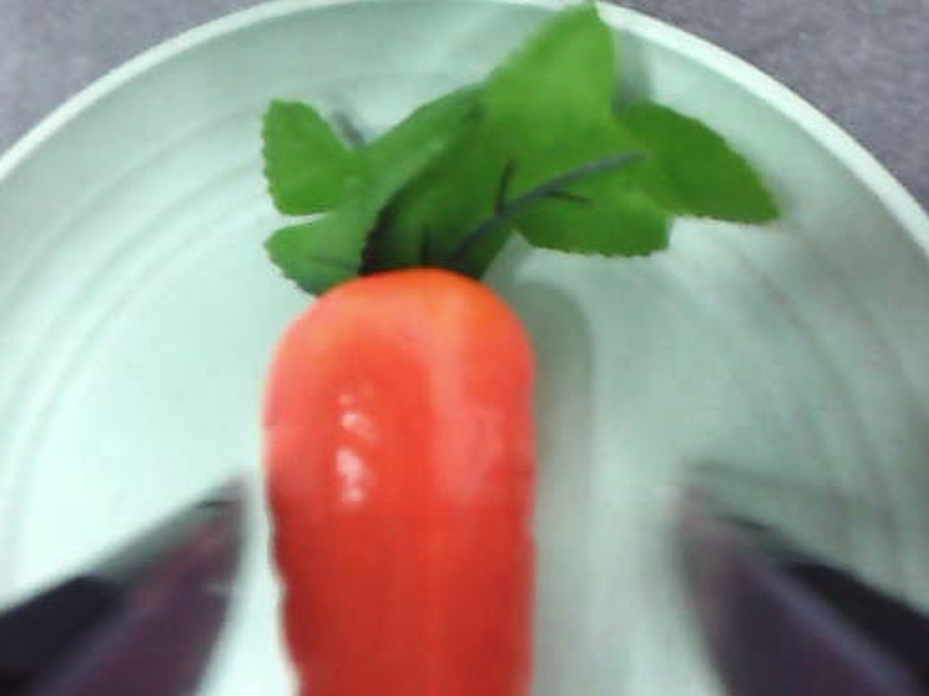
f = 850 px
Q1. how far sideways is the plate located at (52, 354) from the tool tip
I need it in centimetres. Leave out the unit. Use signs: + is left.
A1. +8.2

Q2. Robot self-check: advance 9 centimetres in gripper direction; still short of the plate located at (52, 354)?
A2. no

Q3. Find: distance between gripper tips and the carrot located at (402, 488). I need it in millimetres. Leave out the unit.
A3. 22

